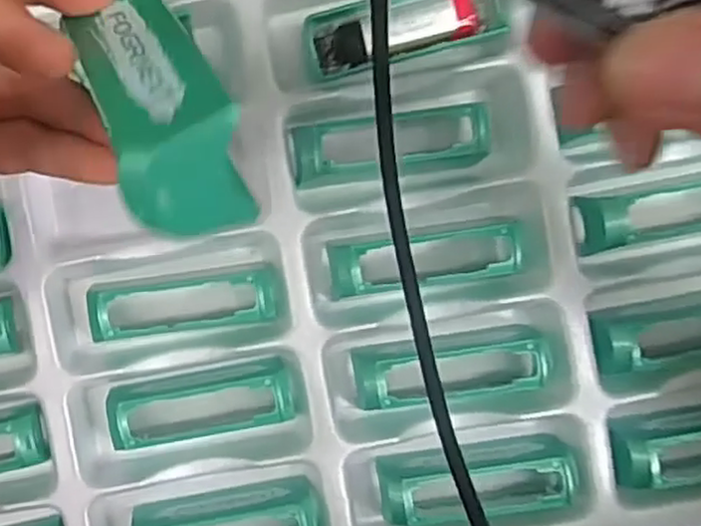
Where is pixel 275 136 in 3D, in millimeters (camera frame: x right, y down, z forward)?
(-34, -54, 300)

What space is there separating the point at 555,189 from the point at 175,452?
0.198m

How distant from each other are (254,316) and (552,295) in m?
0.127

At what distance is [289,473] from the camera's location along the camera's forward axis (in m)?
0.315

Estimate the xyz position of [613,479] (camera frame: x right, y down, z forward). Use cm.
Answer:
(10.7, 9.2, 32.4)

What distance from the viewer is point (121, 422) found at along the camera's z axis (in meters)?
0.275

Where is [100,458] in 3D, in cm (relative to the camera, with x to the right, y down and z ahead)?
(-11.2, 8.8, 29.2)

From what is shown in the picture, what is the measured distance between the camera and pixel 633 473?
0.324 m

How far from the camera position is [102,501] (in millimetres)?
296

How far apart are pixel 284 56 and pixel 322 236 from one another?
0.273 ft

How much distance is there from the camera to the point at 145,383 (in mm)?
293

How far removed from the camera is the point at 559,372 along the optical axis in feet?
1.059

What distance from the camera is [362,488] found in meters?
0.323

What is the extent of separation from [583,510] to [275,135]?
0.205 m

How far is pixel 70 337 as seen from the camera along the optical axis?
29.4 cm

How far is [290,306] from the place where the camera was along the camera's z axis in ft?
0.985
